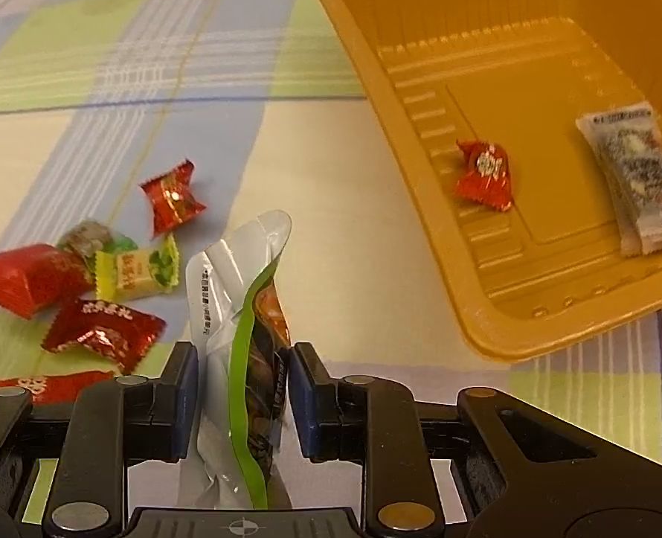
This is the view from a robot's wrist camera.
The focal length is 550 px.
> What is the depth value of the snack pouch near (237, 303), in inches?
5.1 inches
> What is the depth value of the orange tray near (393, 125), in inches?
8.6 inches
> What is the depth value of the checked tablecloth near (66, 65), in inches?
15.9 inches
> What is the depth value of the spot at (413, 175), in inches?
8.0 inches
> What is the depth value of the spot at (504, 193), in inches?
10.3 inches
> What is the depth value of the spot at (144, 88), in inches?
14.5 inches
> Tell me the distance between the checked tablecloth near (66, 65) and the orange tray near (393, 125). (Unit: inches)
12.8 inches
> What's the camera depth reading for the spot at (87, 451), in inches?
2.7 inches
